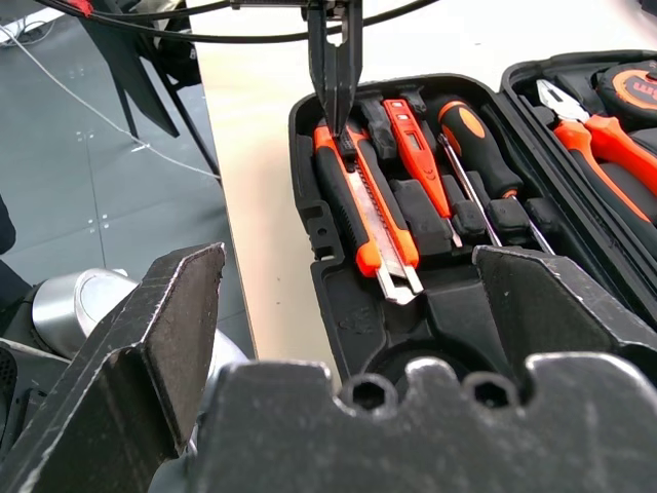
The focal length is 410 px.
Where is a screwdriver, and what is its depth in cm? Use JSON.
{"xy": [416, 153], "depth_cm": 24.6}
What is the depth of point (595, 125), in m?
0.25
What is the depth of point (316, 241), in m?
0.20
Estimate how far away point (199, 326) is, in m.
0.08
